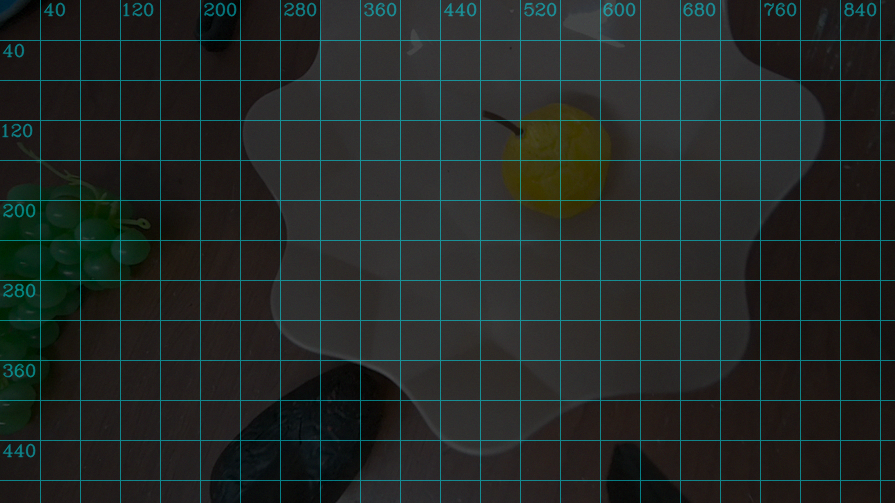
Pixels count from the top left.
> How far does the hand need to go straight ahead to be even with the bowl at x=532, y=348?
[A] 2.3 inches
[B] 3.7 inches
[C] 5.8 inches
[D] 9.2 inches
[B] 3.7 inches
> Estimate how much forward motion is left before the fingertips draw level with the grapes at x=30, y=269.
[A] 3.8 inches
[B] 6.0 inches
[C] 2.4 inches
[B] 6.0 inches
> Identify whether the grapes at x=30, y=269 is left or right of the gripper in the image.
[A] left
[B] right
[A] left
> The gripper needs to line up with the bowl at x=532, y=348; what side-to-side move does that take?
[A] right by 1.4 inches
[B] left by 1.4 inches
[A] right by 1.4 inches
